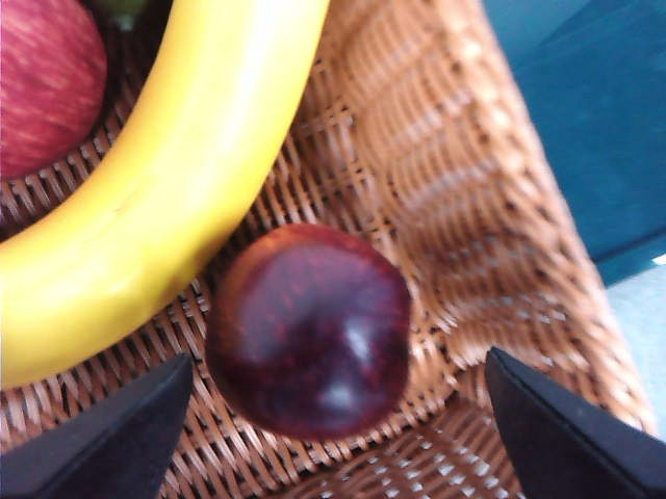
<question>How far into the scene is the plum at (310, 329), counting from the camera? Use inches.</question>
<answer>around 4.5 in</answer>
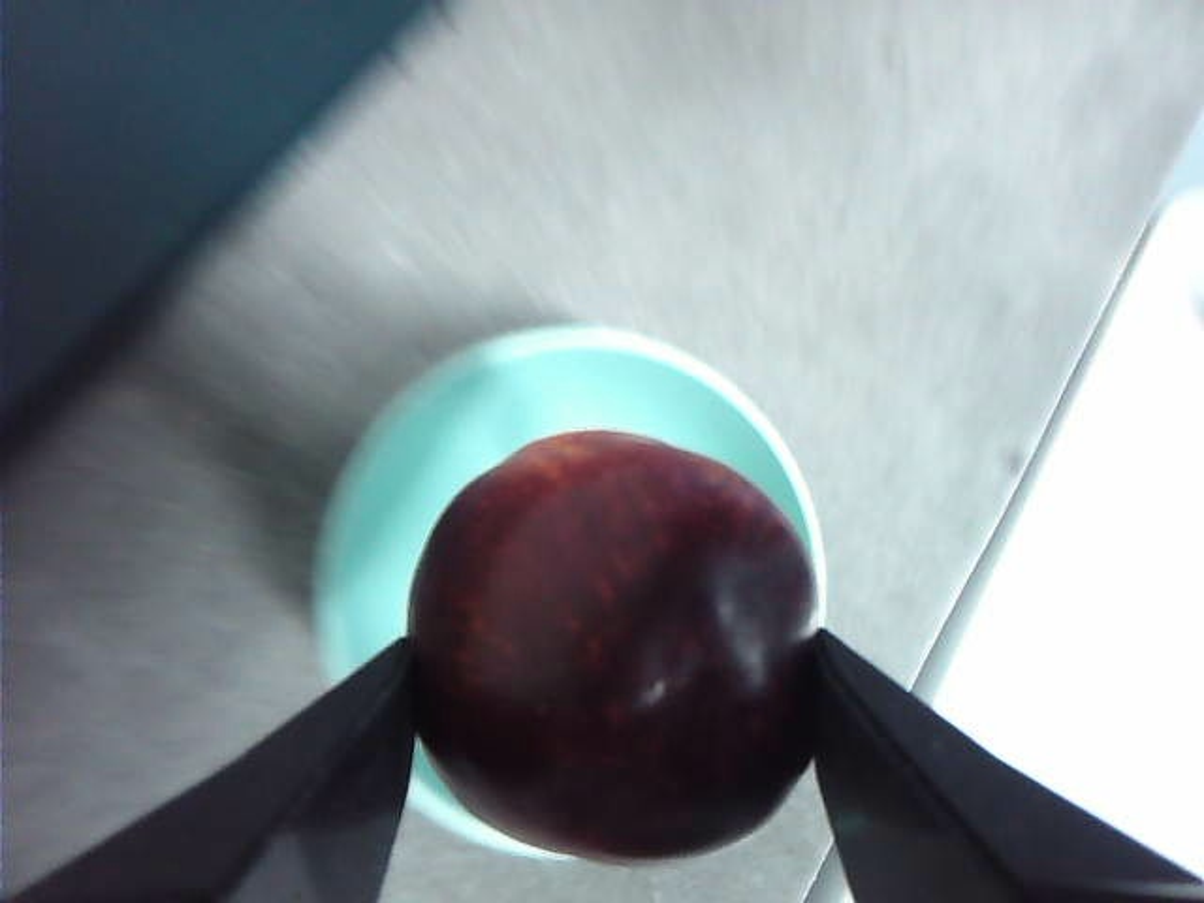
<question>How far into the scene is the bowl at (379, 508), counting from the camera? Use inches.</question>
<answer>around 8.2 in</answer>
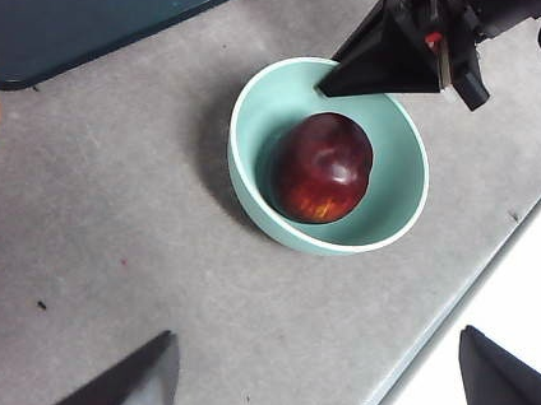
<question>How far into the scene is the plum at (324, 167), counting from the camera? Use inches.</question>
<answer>around 12.4 in</answer>
